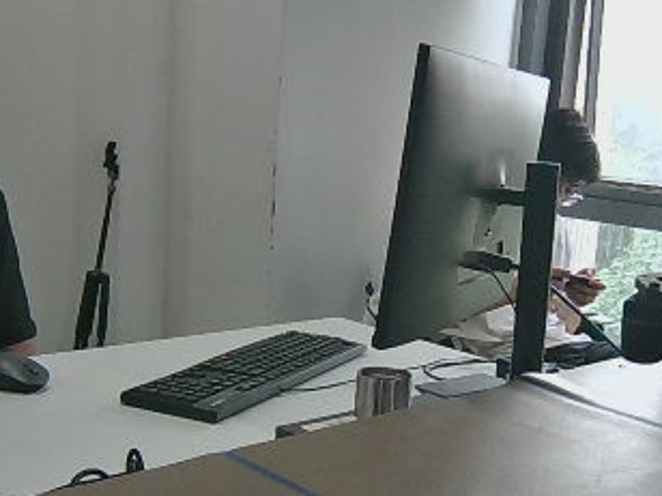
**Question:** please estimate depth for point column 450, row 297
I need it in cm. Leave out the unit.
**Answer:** 120.4

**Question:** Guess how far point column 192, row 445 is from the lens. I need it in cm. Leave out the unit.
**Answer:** 112.1

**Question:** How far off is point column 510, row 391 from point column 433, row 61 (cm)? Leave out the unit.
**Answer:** 35.5

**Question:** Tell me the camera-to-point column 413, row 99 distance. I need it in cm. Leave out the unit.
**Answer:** 102.9

